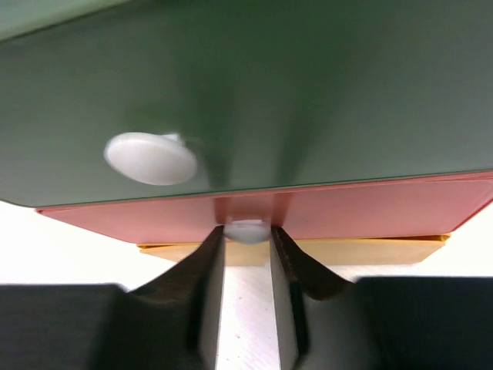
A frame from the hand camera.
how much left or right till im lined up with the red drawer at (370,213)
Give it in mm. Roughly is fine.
right 54 millimetres
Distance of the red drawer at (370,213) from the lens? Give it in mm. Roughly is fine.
130 millimetres
